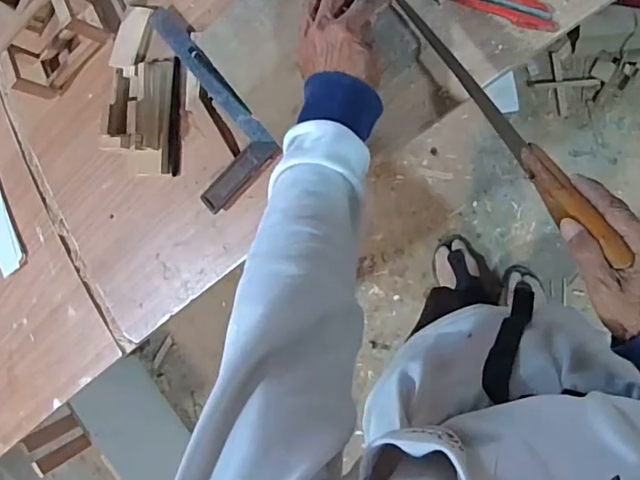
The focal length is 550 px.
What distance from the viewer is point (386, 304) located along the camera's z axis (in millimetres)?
1361

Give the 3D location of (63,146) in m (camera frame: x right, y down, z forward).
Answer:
(-0.369, -0.127, 0.712)

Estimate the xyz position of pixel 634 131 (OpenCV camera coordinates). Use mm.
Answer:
(759, -262, 1153)

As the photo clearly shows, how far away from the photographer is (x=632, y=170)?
3.832ft

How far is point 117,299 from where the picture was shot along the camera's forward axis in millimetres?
698

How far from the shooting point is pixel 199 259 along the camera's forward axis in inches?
25.48

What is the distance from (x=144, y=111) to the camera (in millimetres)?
605

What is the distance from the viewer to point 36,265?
738 mm

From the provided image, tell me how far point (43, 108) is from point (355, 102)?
1.668ft

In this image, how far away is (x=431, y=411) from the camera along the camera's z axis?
43.9cm

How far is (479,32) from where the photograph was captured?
1.768 feet

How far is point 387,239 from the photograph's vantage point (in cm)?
134.6

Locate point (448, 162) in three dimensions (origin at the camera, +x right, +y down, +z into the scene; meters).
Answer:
(0.315, -0.192, 1.311)
